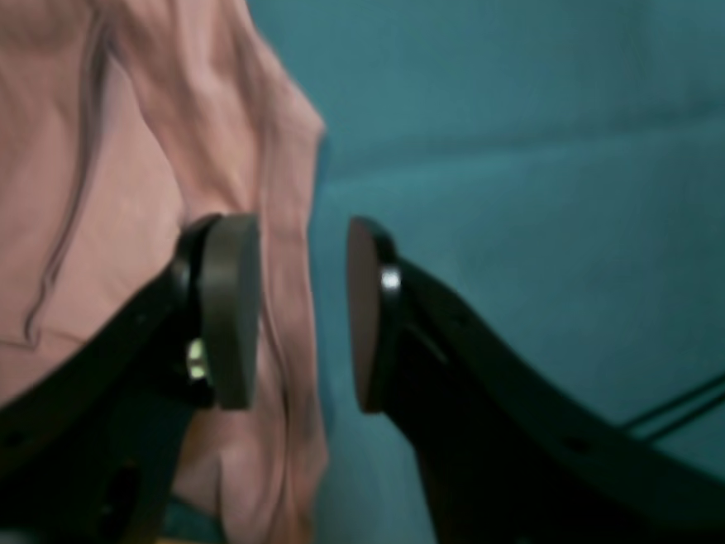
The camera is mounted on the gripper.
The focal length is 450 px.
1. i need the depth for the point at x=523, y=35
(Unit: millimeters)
171
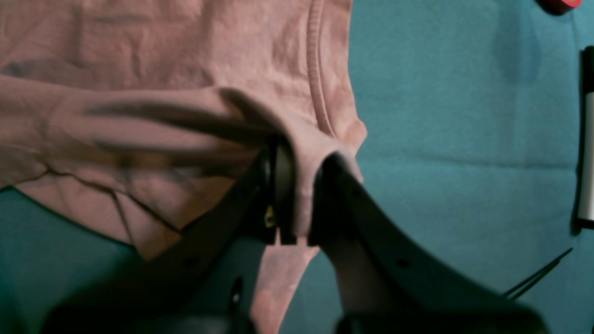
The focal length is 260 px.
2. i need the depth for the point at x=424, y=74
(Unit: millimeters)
180
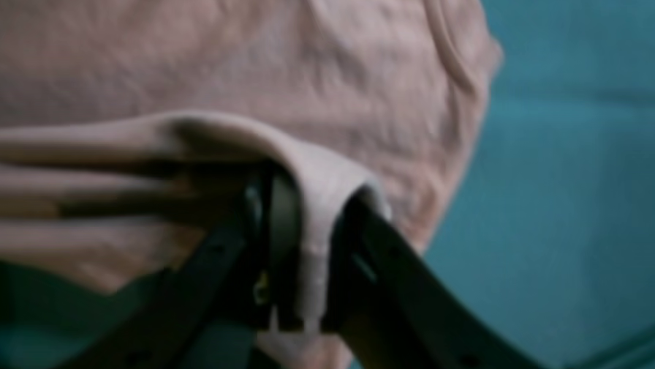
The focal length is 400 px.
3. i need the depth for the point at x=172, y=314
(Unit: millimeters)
63
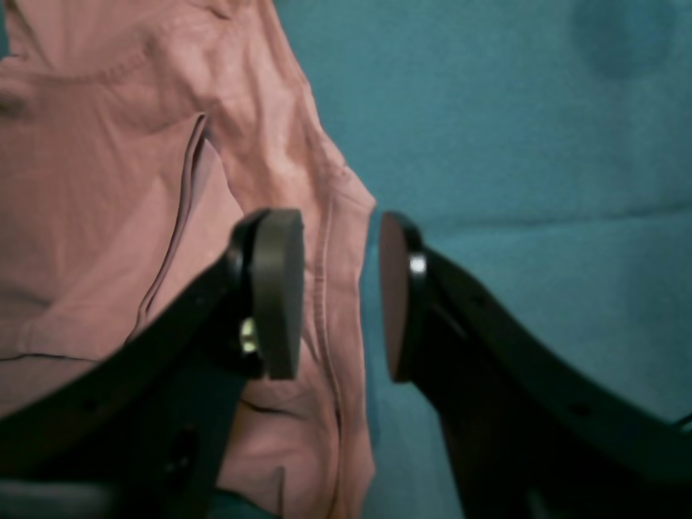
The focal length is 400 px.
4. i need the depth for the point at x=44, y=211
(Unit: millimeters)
289
